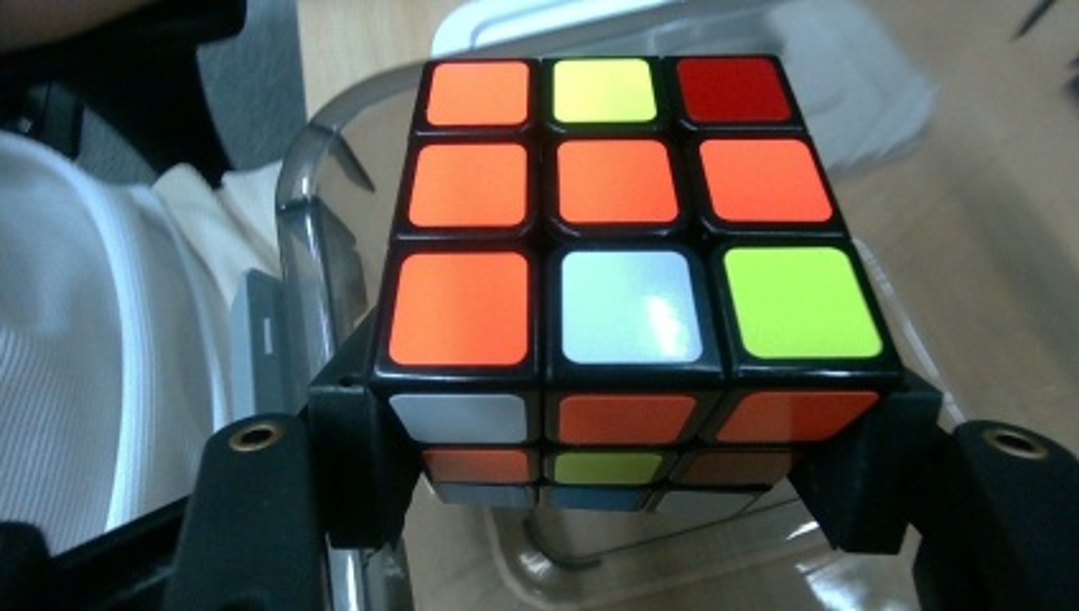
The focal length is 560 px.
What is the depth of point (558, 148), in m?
0.082
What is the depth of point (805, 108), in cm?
29.8
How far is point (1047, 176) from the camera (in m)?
0.276
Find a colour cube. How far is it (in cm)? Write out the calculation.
Position in the image: (632, 334)
Edge pixels: (382, 285), (869, 285)
Size in the image = 869 - 382 = 487 px
Actual size ≈ 6.2 cm
Depth = focal length × actual size / size in the image = 560 × 6.2 / 487 = 7.1 cm
